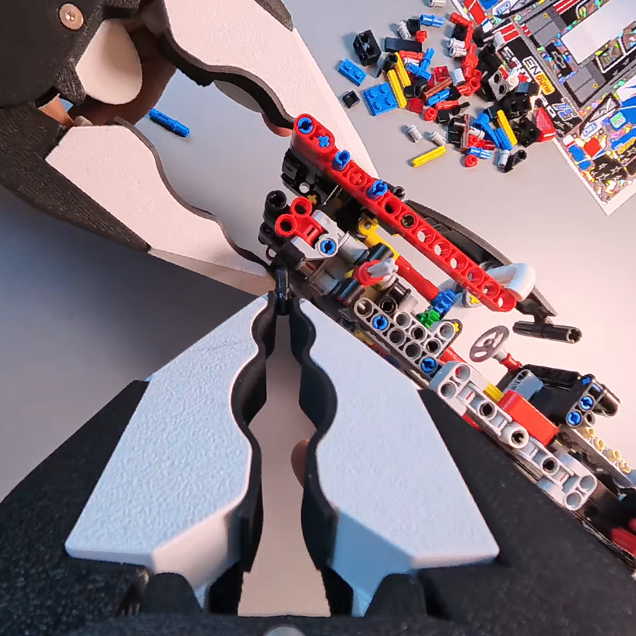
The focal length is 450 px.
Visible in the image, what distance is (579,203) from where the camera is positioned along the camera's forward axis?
31.6 centimetres

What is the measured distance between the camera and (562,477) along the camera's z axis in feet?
0.547

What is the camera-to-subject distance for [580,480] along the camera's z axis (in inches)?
6.61

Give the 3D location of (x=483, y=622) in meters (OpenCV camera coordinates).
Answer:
(0.020, 0.038, 0.055)

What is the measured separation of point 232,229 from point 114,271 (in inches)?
2.74

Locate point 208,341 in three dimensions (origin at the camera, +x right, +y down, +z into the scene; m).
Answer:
(-0.027, 0.006, 0.108)

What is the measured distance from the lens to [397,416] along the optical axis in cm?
8.8

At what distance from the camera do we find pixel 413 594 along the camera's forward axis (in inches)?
2.26

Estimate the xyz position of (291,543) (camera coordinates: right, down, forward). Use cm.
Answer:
(-1.6, 12.7, 24.4)

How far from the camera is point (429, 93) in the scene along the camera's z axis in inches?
11.54

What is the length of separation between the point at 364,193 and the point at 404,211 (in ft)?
0.052

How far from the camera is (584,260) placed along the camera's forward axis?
1.022ft

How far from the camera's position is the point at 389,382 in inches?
3.82

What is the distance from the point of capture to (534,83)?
0.307m
